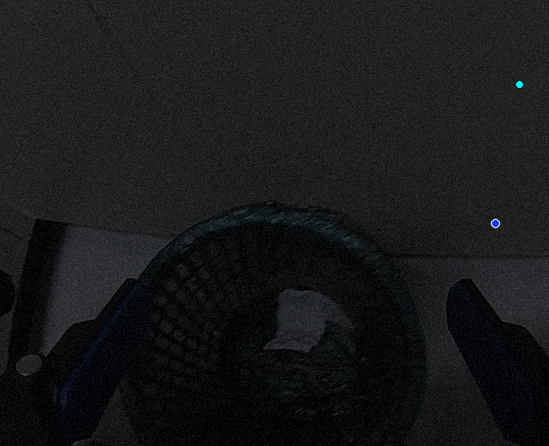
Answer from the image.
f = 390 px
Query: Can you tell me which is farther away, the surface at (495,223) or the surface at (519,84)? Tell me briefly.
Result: Farther: the surface at (495,223)
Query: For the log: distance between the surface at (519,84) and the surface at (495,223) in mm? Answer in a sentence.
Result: They're about 212 mm apart.
